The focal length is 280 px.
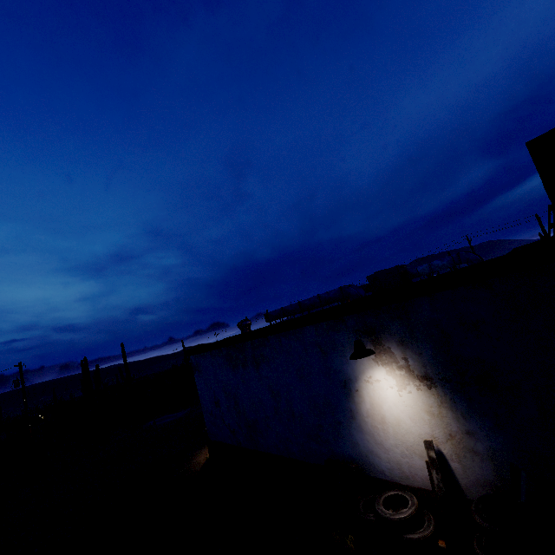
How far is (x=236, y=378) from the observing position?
8.70m

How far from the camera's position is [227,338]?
8656 millimetres

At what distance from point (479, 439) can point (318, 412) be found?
10.2 ft

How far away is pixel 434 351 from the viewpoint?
175 inches

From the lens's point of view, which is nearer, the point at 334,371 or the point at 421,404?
the point at 421,404

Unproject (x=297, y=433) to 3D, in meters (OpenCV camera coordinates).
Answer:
(0.49, 3.90, 6.95)

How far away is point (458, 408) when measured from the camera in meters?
4.29

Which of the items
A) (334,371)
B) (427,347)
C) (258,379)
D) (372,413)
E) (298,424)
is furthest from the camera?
(258,379)

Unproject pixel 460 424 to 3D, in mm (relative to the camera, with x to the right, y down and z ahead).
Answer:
(2830, 2268, 4281)

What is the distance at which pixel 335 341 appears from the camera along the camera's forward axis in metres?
5.83

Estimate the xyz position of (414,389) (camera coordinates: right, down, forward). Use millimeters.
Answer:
(2336, 1921, 4746)

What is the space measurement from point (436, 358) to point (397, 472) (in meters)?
2.41

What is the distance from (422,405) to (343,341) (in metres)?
1.71

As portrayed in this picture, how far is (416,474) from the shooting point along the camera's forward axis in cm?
486

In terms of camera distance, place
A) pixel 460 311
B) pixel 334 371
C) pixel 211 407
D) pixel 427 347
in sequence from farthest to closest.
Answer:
pixel 211 407 > pixel 334 371 > pixel 427 347 > pixel 460 311

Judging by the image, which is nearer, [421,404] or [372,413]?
[421,404]

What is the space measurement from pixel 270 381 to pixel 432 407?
409 centimetres

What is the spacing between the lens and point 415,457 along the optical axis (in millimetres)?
4844

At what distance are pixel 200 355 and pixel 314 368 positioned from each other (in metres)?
5.44

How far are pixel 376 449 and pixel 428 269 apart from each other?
7.57 m

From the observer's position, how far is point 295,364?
6.75m

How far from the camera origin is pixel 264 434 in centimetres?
795

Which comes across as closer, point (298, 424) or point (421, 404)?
point (421, 404)
